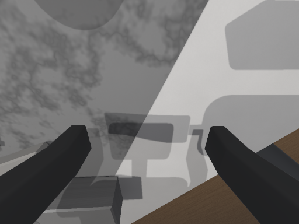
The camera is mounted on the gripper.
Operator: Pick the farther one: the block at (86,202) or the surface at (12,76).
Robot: The block at (86,202).
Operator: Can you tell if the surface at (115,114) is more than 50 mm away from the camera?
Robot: Yes.
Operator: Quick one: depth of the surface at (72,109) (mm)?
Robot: 92 mm.
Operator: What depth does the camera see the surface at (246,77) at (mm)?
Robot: 86 mm.
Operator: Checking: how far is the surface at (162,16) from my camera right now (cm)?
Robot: 6.7 cm.
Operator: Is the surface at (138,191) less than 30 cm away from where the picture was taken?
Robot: Yes.
